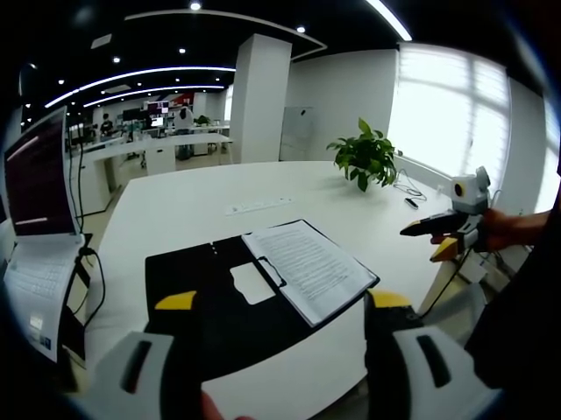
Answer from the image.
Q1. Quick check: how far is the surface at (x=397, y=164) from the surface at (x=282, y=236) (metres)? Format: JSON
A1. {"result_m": 2.345}

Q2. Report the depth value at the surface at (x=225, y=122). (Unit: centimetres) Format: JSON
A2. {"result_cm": 601.8}

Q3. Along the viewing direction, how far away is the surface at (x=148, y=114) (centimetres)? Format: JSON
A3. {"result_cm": 328.6}

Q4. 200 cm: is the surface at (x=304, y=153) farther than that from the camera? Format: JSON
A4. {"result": true}

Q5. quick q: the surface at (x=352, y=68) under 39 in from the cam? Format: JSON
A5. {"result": false}

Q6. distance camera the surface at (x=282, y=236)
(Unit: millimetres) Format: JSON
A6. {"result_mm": 498}

